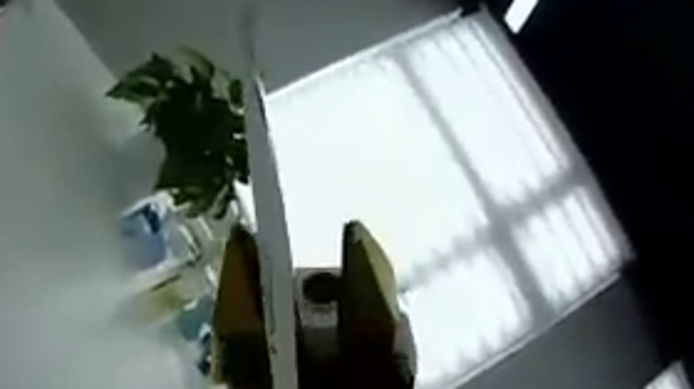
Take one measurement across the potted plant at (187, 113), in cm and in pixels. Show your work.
Actual size ≈ 37.3 cm
Edge pixels: (158, 56), (232, 202)
Size in pixels = √((232 − 158)² + (202 − 56)²) = 164 px
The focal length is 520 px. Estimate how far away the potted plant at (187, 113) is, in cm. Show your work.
Depth = focal length × actual size / size in pixels = 520 × 37.3 / 164 = 118.3 cm
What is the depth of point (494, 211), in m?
2.567
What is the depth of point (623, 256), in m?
2.521
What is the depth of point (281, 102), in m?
2.683
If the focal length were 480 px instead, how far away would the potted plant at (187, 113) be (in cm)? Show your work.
Depth = focal length × actual size / size in pixels = 480 × 37.3 / 164 = 109.2 cm
